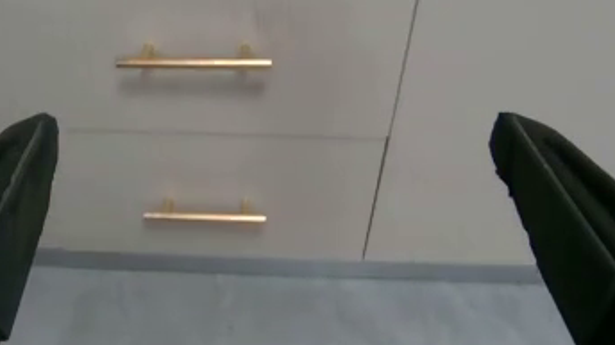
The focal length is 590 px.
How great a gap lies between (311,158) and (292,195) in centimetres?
7.0

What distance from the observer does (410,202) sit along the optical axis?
30.12 inches

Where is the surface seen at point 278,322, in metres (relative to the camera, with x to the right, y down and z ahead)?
(-0.045, 0.212, 0.842)

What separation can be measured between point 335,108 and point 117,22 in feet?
0.802

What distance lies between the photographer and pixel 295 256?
83.2 cm

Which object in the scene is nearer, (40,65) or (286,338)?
(40,65)

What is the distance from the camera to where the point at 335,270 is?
34.54 inches

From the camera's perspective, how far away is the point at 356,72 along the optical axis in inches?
23.79

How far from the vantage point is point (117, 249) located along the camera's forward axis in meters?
0.803

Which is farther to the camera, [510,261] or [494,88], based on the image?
[510,261]

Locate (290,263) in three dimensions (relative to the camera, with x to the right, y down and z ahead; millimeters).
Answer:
(-28, 132, 860)

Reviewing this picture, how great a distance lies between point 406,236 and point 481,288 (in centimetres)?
16.7

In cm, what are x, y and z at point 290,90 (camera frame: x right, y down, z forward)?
(-2.0, -8.6, 61.2)

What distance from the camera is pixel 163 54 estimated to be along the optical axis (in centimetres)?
56.6

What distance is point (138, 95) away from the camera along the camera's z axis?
1.974 ft

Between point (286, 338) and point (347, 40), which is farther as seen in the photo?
point (286, 338)

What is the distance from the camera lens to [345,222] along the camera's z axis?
0.783 m

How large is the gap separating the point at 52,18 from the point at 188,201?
29.0cm

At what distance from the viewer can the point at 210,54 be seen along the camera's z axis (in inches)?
22.46

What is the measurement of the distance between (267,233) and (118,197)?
20.3 cm

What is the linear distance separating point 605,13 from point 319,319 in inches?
20.52
